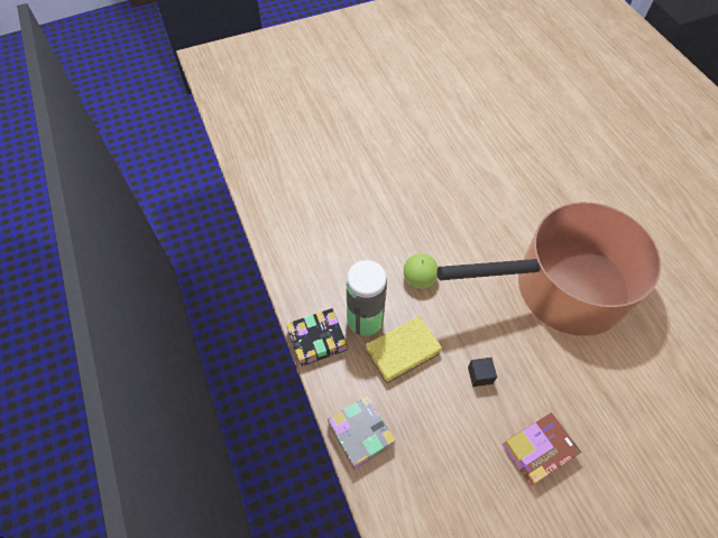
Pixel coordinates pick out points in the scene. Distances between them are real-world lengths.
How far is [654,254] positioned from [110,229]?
101.5 centimetres

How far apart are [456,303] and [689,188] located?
0.552m

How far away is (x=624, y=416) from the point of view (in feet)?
2.851

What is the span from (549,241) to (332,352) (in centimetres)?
45.4

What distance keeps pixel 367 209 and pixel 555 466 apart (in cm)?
55.5

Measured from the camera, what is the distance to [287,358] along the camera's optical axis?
6.034 feet

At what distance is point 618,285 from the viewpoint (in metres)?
0.984

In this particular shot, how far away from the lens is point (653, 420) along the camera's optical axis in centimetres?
86.6

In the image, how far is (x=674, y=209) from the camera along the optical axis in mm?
1076

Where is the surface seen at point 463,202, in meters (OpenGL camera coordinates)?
(0.205, 0.131, -1.082)

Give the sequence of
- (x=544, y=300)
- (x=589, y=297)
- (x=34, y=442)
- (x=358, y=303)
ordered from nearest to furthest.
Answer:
(x=358, y=303) → (x=544, y=300) → (x=589, y=297) → (x=34, y=442)

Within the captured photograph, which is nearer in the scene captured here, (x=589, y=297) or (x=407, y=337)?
(x=407, y=337)

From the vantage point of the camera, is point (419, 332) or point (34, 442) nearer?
point (419, 332)

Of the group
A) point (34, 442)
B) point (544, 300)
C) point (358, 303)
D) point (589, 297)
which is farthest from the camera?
point (34, 442)

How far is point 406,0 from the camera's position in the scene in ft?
4.620

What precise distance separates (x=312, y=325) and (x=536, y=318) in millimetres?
386

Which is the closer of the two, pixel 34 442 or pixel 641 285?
pixel 641 285

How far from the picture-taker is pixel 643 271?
0.928m

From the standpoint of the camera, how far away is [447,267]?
33.06 inches

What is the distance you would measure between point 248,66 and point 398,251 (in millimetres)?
603

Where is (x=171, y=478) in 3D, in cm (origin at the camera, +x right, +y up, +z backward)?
(-30.6, -34.1, -90.1)

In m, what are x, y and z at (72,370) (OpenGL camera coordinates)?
(-0.940, -0.333, -1.814)

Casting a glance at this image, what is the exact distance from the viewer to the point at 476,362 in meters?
0.877
